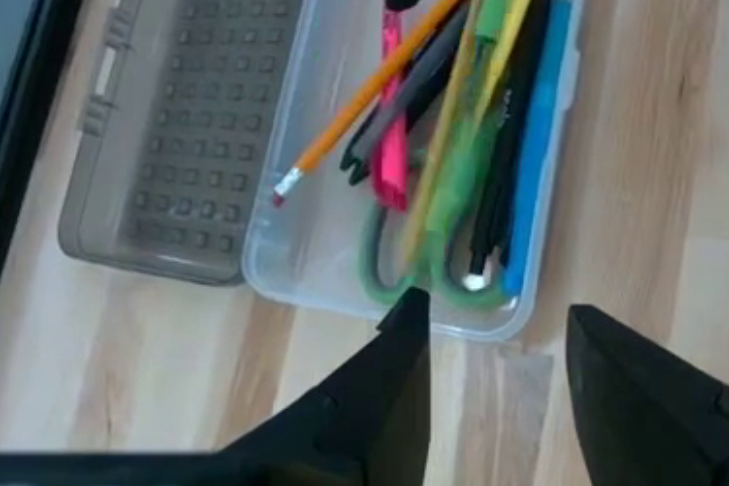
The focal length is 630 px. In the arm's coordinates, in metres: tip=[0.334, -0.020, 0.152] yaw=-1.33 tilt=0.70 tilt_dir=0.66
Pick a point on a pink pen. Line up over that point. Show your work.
Pink pen: at (390, 165)
Spot straight below the gripper: (605, 379)
Gap right in the picture: about -0.085 m
Gap up in the picture: about 0.094 m
Picture right, in the arm's axes = (cos(yaw), sin(yaw)) = (cos(-1.33), sin(-1.33)) = (0.238, -0.971)
Picture up, in the arm's axes = (-sin(yaw), cos(yaw)) = (0.971, 0.238)
Move = gap right * picture right + gap up * picture up = -0.085 * (0.238, -0.971) + 0.094 * (0.971, 0.238) = (0.071, 0.105) m
Goal = tip + move = (0.334, -0.020) + (0.071, 0.105) = (0.405, 0.085) m
Distance to move = sqrt(0.071^2 + 0.105^2) = 0.127 m
Lined up to begin with (within 0.02 m)? 0.127 >= 0.02, so no
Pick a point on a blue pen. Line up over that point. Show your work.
Blue pen: at (536, 115)
Spot straight below the gripper: (605, 379)
Gap right in the picture: about -0.019 m
Gap up in the picture: about 0.109 m
Picture right, in the arm's axes = (cos(yaw), sin(yaw)) = (cos(-1.33), sin(-1.33)) = (0.238, -0.971)
Picture up, in the arm's axes = (-sin(yaw), cos(yaw)) = (0.971, 0.238)
Move = gap right * picture right + gap up * picture up = -0.019 * (0.238, -0.971) + 0.109 * (0.971, 0.238) = (0.101, 0.044) m
Goal = tip + move = (0.334, -0.020) + (0.101, 0.044) = (0.435, 0.024) m
Distance to move = sqrt(0.101^2 + 0.044^2) = 0.110 m
Lined up to begin with (within 0.02 m)? 0.110 >= 0.02, so no
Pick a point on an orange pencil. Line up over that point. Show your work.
Orange pencil: at (388, 68)
Spot straight below the gripper: (605, 379)
Gap right in the picture: about -0.083 m
Gap up in the picture: about 0.139 m
Picture right, in the arm's axes = (cos(yaw), sin(yaw)) = (cos(-1.33), sin(-1.33)) = (0.238, -0.971)
Picture up, in the arm's axes = (-sin(yaw), cos(yaw)) = (0.971, 0.238)
Move = gap right * picture right + gap up * picture up = -0.083 * (0.238, -0.971) + 0.139 * (0.971, 0.238) = (0.115, 0.114) m
Goal = tip + move = (0.334, -0.020) + (0.115, 0.114) = (0.449, 0.094) m
Distance to move = sqrt(0.115^2 + 0.114^2) = 0.162 m
Lined up to begin with (within 0.02 m)? 0.162 >= 0.02, so no
